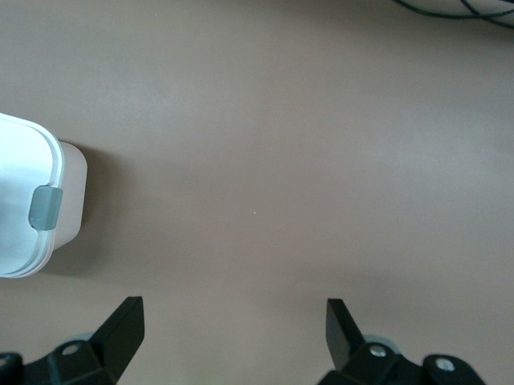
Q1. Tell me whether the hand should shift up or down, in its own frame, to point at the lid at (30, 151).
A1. up

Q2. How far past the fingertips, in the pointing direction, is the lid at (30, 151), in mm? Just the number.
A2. 297

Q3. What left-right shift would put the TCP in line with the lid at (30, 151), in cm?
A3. 31.7 left

